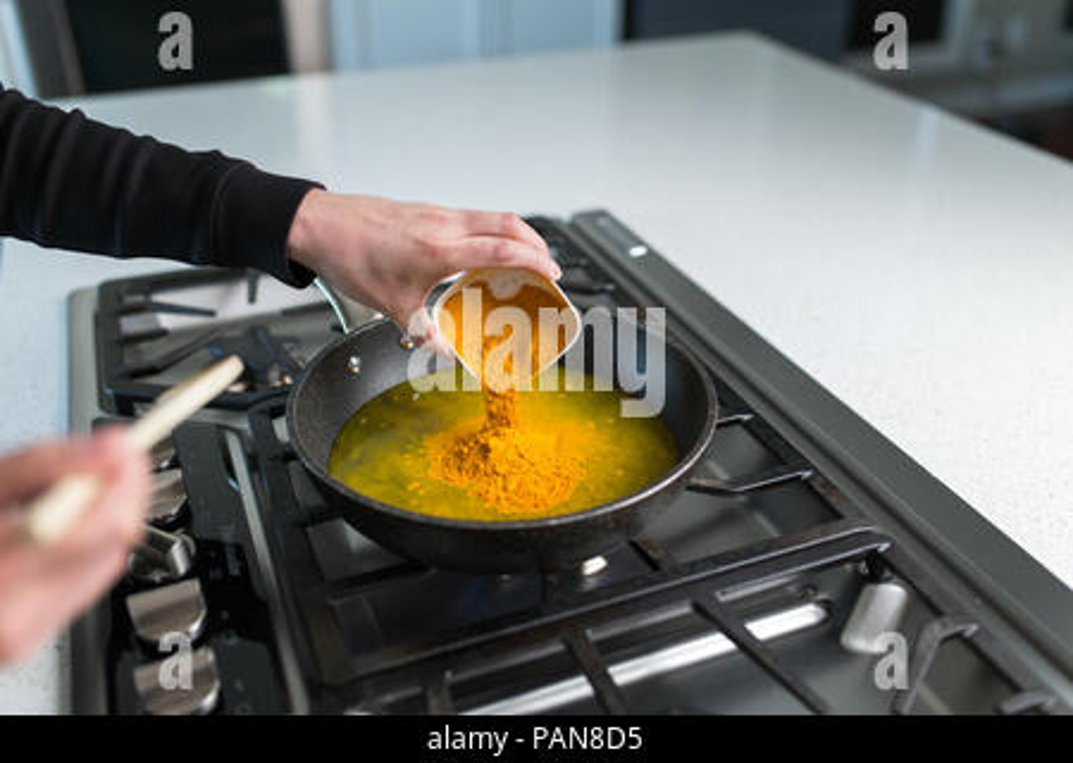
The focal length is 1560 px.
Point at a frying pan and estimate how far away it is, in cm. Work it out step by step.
Location: (473, 537)
Edge pixels: (292, 432), (683, 485)
Apparent size = sqrt((683 - 292)^2 + (485 - 432)^2) = 395 px
Actual size: about 26.0 cm
Depth = focal length * actual size / apparent size = 1560 * 26.0 / 395 = 102.7 cm
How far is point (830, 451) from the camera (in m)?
1.17
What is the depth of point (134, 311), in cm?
139.1
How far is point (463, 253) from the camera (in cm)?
112.4
